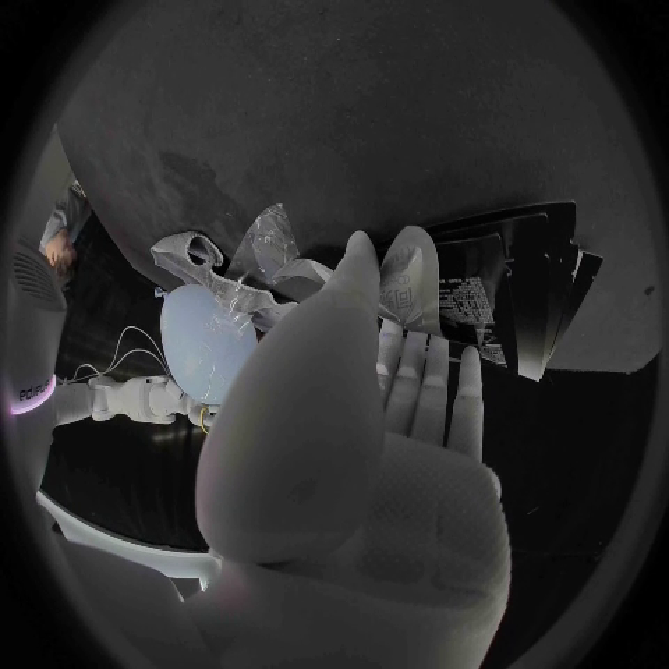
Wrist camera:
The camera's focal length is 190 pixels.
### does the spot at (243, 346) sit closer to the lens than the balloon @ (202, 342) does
no

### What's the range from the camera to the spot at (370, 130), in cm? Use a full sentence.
Looking through the camera, the spot at (370, 130) is about 6 cm away.

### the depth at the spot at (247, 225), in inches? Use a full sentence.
Seen from the camera, the spot at (247, 225) lies at a depth of 6 in.

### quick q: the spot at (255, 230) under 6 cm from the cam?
no

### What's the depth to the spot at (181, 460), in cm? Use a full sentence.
The spot at (181, 460) lies at roughly 95 cm from the camera.

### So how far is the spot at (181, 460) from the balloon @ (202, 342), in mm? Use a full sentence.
The segment joining the spot at (181, 460) and the balloon @ (202, 342) has a length of 1295 mm.

